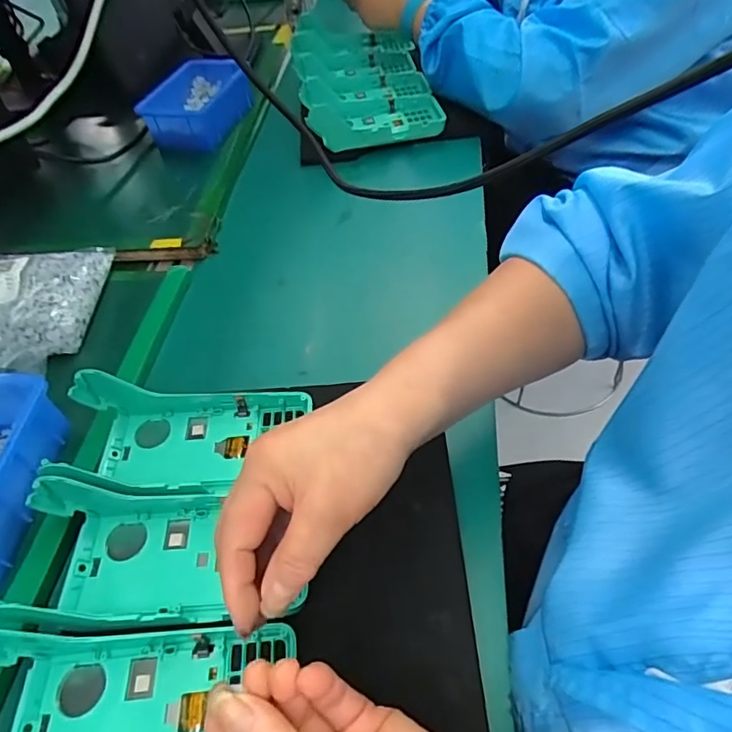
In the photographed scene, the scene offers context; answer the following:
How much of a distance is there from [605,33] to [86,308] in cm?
58.5

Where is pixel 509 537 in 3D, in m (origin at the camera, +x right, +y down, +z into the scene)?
(0.112, 0.133, 0.411)

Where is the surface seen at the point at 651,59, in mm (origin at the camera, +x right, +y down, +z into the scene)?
(325, -349, 599)

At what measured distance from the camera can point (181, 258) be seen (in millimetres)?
551

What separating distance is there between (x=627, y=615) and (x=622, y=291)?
6.95 inches

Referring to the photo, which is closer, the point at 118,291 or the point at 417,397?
the point at 417,397

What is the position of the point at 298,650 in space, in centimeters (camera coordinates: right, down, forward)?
(-3.7, 15.8, 29.3)

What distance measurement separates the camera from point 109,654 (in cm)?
30.6

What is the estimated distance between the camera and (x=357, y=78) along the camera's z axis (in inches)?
29.21

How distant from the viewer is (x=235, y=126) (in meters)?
0.711

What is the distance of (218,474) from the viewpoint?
0.371 metres

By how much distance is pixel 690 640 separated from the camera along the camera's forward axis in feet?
0.588

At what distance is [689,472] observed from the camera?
0.776ft

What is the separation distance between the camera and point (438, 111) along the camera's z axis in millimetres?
651

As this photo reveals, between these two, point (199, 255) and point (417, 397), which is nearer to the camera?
point (417, 397)

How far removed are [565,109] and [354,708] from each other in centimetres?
61.4

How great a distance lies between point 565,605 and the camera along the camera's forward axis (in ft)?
0.772

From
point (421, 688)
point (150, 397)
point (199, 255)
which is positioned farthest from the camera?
point (199, 255)

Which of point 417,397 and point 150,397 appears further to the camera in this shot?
point 150,397

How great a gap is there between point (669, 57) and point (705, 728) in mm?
701

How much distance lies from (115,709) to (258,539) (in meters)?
0.147

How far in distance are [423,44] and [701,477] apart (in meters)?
0.601

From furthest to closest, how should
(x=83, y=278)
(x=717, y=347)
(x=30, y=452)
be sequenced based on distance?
(x=83, y=278) → (x=30, y=452) → (x=717, y=347)
